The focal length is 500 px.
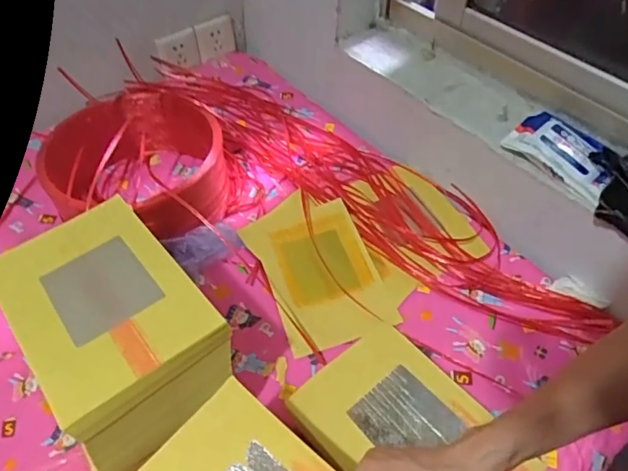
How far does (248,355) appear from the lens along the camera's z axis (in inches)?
26.11

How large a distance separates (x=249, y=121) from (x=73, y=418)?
2.222 feet

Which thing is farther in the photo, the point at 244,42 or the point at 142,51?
the point at 244,42

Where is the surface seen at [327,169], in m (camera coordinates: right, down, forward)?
(0.024, -0.118, 0.888)

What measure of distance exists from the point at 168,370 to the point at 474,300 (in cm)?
43.9

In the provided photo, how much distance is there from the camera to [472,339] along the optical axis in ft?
2.198

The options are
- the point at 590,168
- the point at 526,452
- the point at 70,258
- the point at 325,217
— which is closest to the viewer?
the point at 526,452

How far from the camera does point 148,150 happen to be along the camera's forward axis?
91.0cm

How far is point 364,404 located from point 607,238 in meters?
0.433

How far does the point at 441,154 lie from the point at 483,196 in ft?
0.317

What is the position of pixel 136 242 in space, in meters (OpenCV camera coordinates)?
(-0.196, 0.008, 0.548)

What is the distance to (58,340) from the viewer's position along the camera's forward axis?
1.526ft

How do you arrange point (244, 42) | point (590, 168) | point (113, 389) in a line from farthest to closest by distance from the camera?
point (244, 42) → point (590, 168) → point (113, 389)

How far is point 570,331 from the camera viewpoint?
66.7 centimetres

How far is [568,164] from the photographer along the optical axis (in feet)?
2.150

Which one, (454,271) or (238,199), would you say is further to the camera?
(238,199)

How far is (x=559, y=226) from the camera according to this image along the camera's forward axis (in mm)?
747

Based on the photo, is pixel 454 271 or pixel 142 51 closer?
pixel 454 271

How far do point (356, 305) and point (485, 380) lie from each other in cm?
19.1

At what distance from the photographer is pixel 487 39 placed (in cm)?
79.6

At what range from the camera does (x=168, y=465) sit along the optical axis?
0.436 meters

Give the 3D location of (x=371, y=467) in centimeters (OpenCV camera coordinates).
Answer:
(4.3, 17.3, 37.4)

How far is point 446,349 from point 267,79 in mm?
692
